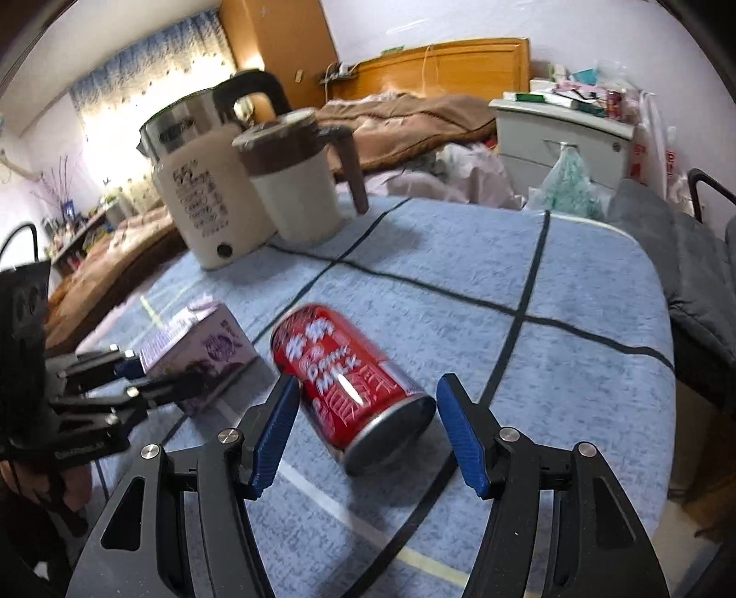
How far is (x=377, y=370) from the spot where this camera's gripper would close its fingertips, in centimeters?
1.8

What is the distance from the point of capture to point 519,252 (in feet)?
0.68

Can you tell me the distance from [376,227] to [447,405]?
215mm

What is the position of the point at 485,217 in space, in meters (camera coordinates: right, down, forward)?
(0.118, -0.091, 0.252)

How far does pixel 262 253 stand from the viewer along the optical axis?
0.31 meters

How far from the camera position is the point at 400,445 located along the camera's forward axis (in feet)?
0.39

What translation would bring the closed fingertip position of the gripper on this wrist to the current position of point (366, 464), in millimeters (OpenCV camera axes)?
(-1, 30, -20)

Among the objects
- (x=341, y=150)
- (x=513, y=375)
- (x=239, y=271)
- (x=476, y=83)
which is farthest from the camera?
(x=476, y=83)

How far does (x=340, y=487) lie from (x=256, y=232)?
0.30m

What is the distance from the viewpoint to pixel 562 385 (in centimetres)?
12.6

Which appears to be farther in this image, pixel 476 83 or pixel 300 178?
pixel 476 83

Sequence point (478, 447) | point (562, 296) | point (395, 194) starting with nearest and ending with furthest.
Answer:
point (478, 447)
point (562, 296)
point (395, 194)

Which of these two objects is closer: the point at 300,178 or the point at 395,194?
the point at 300,178

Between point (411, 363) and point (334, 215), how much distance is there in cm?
19.3

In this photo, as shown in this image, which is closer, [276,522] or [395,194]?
[276,522]

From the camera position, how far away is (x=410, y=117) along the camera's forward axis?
31.80 inches

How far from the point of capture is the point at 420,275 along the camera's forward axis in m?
0.22

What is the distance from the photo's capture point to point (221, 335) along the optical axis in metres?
0.16

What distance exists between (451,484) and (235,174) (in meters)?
0.34

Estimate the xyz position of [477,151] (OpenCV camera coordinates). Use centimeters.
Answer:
(31.2, -44.3, 66.1)

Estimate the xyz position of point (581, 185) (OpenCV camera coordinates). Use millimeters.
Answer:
(511, -295, 478)

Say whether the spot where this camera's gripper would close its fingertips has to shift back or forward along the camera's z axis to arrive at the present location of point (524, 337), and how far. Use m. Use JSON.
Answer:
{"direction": "forward", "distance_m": 0.026}

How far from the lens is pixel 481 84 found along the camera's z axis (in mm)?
809

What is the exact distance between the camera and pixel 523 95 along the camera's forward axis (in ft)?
1.67

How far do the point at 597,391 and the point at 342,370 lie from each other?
142 millimetres

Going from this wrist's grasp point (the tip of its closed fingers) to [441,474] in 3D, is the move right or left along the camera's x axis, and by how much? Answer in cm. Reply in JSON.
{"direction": "right", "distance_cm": 3.5}

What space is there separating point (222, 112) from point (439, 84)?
1.19m
